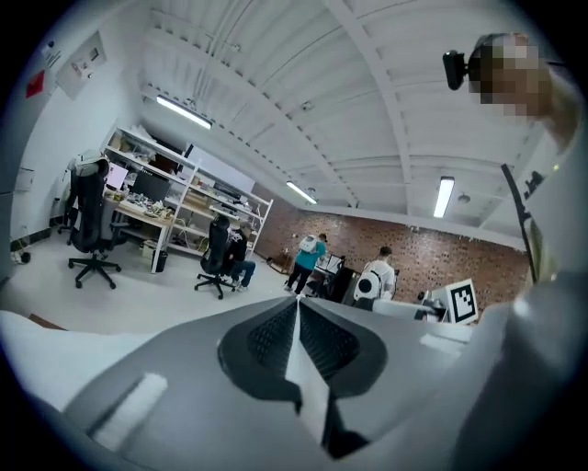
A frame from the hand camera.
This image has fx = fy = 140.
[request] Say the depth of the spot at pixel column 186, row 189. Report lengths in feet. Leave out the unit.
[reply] 6.2
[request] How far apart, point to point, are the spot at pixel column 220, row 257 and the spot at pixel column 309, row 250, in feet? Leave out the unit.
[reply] 5.1
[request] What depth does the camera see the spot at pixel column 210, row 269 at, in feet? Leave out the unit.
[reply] 4.9
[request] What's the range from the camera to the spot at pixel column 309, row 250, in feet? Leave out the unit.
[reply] 8.3
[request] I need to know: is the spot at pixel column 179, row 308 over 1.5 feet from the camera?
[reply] yes
